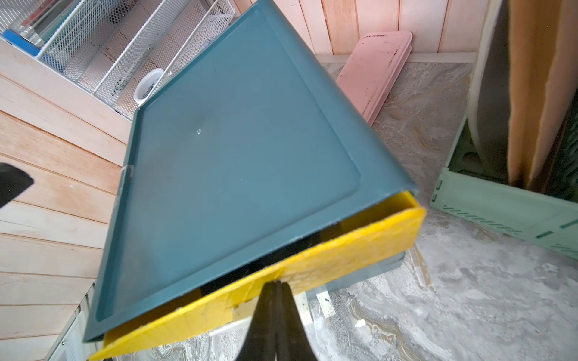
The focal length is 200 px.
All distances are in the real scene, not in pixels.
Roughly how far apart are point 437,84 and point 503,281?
0.249 meters

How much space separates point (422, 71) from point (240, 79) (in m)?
0.327

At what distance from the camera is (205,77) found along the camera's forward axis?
17.8 centimetres

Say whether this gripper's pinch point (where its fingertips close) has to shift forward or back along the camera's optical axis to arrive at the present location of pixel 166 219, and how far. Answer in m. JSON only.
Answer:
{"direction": "forward", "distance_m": 0.031}

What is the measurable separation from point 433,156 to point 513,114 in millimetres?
168

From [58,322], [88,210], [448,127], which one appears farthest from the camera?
[58,322]

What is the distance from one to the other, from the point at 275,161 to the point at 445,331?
24.8 cm

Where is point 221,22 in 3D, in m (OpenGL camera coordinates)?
(-0.119, 0.313, -0.434)

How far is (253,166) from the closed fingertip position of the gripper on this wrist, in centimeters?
5.9

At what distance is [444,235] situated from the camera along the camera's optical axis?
230 mm

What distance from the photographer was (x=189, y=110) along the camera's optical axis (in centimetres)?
16.9

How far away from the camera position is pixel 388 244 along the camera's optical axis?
91mm

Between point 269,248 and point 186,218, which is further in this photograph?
point 186,218

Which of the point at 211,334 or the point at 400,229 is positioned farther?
the point at 211,334

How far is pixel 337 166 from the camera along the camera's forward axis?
0.080 meters

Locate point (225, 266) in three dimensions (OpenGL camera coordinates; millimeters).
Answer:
(-23, -36, -88)

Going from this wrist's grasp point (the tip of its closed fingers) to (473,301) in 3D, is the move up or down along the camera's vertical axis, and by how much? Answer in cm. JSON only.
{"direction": "down", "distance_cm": 6.4}

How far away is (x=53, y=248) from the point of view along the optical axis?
448 millimetres

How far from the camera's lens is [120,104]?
0.423 meters

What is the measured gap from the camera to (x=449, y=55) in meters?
0.320

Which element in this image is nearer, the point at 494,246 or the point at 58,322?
the point at 494,246

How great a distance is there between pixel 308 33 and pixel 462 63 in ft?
1.007

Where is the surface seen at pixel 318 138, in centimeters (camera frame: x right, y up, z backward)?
(1.8, 1.7, -9.0)

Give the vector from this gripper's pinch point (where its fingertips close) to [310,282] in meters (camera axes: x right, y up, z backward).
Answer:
(0.019, -0.006, -0.022)

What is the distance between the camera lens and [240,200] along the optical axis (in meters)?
0.101

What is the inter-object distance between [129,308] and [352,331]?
233 millimetres

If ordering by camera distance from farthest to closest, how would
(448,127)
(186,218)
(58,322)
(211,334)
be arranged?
(58,322) > (211,334) > (448,127) > (186,218)
